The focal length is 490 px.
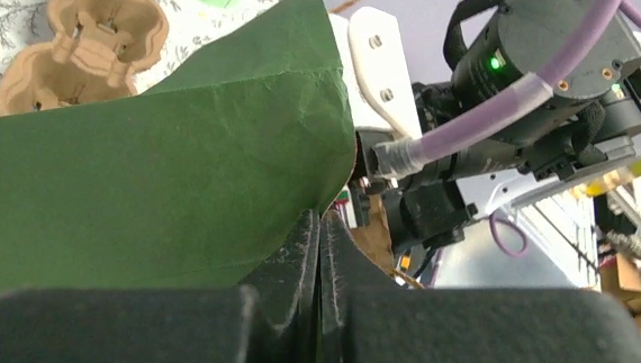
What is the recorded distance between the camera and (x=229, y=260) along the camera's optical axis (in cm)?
16.4

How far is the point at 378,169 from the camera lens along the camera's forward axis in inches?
6.56

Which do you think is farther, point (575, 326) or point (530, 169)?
point (530, 169)

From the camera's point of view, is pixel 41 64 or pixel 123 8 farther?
pixel 123 8

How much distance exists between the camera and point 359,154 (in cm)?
17.0

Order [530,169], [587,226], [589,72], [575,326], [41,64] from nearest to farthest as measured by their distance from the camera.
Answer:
1. [575,326]
2. [589,72]
3. [530,169]
4. [41,64]
5. [587,226]

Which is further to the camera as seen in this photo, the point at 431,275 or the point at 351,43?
the point at 431,275

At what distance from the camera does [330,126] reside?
150mm

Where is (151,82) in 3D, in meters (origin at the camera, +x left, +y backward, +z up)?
(0.184, -0.523, 0.108)

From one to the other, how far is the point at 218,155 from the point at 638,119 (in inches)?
9.54

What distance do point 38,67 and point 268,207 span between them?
1.163 ft

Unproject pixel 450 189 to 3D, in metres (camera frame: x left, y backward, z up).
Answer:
(-0.143, -0.530, -0.008)

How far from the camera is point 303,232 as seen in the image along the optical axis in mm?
120

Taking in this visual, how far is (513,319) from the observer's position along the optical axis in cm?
3.3

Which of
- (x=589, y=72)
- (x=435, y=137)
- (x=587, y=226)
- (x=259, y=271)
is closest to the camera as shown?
(x=259, y=271)

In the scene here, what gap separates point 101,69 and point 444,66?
1.846ft

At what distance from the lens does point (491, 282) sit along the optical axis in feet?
2.507

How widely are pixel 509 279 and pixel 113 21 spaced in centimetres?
69.2

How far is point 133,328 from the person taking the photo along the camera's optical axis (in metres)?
0.033

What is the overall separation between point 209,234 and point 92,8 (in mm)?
427

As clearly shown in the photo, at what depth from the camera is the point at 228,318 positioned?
34mm

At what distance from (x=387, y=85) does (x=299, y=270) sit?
95mm

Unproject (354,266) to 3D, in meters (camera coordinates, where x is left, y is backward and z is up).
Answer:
(-0.007, -0.096, -0.017)
